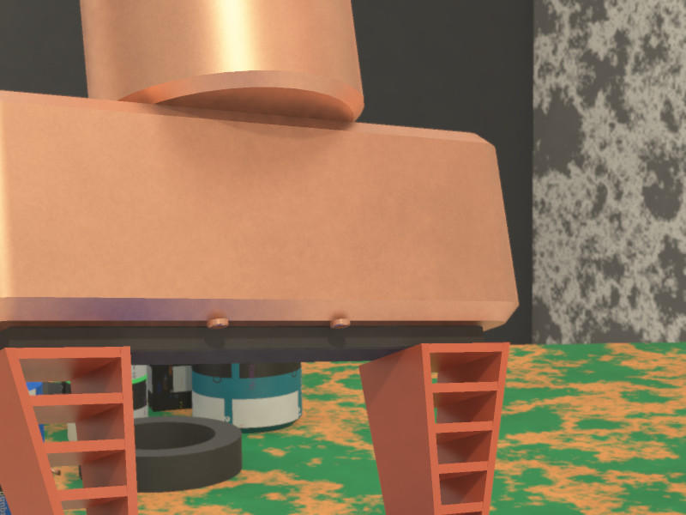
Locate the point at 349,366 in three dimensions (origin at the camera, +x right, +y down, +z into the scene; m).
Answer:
(0.006, 0.099, 1.351)

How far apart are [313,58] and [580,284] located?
14.362 feet

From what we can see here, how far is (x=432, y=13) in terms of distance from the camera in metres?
4.56

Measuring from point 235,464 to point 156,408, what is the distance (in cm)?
20.3

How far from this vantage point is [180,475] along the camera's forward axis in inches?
37.95

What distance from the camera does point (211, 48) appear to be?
343 millimetres

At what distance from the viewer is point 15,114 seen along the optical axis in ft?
1.06

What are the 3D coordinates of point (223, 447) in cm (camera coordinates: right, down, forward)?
(-7.9, 12.6, 98.3)

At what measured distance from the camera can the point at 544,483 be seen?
0.97m

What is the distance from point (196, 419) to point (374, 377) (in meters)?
0.68

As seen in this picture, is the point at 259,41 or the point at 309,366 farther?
the point at 309,366

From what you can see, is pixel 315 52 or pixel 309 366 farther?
pixel 309 366

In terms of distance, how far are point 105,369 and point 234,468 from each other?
67.5 centimetres

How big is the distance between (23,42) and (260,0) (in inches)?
145.45

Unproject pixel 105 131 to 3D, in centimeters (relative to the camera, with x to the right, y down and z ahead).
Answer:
(-5.3, -2.8, 33.4)

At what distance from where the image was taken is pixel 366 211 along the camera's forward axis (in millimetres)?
369

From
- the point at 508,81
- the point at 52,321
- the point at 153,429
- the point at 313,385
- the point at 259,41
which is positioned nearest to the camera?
the point at 52,321

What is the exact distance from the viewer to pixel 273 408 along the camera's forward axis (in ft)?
3.64

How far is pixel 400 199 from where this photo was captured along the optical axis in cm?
37.6

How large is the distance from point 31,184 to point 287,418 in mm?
811

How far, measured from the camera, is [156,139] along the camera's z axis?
341mm

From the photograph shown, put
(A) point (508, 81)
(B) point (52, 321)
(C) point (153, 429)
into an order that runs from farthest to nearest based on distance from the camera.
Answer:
(A) point (508, 81) > (C) point (153, 429) > (B) point (52, 321)
